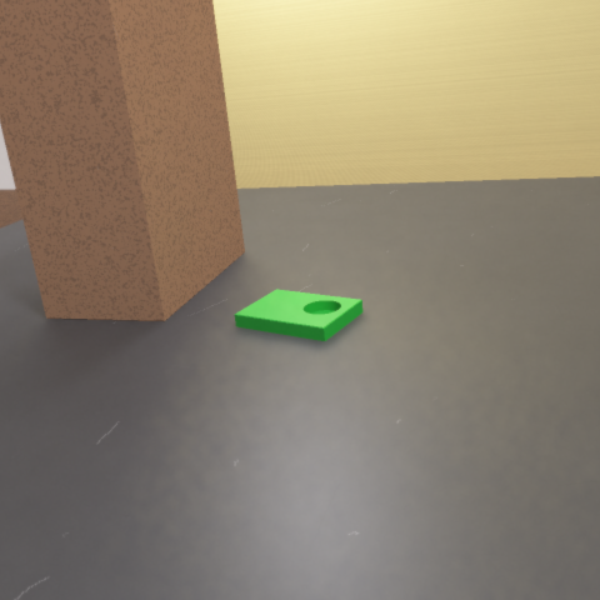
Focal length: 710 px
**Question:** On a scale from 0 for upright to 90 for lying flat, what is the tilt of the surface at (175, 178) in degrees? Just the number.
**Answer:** 0

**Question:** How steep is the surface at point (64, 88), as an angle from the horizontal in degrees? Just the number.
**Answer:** 90

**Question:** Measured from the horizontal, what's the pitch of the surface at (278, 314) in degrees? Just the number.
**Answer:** 1

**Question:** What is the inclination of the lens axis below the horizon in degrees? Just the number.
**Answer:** 20

